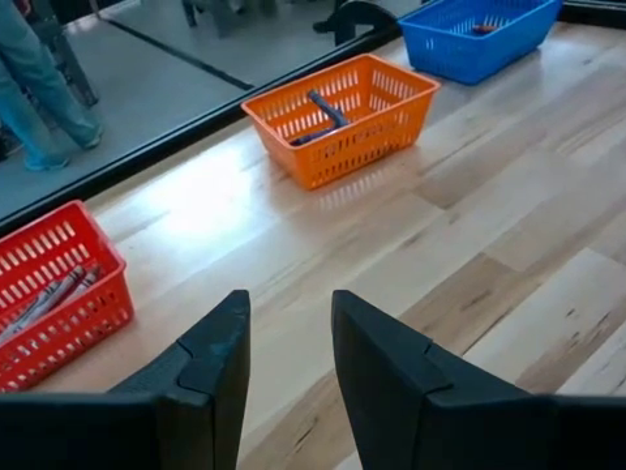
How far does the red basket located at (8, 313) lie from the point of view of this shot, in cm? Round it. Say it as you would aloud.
thirty-five centimetres

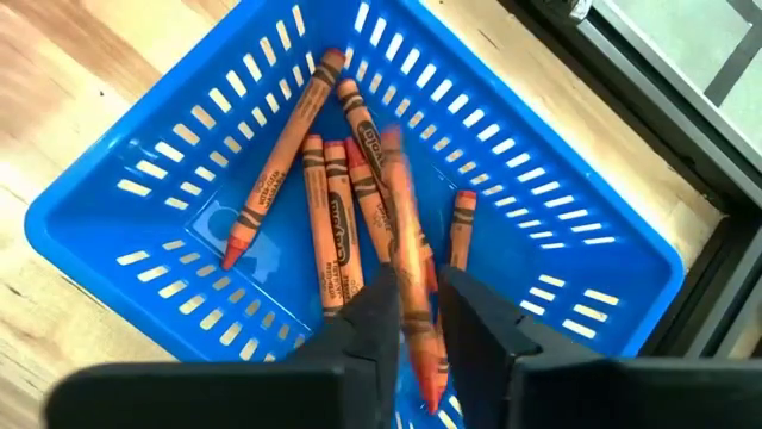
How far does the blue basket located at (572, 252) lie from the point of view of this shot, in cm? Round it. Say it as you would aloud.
fifteen centimetres

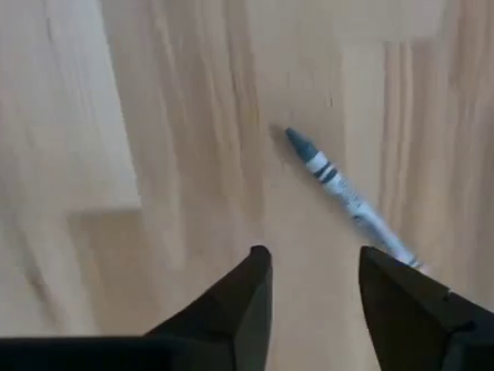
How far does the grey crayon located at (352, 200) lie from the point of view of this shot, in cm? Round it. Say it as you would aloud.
sixteen centimetres

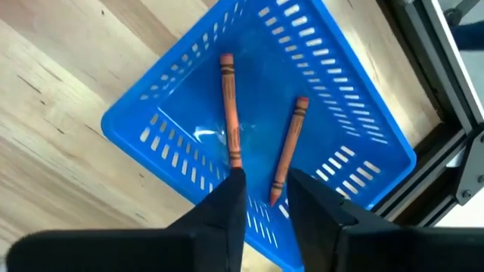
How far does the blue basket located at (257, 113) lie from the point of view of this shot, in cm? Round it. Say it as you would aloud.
eighteen centimetres

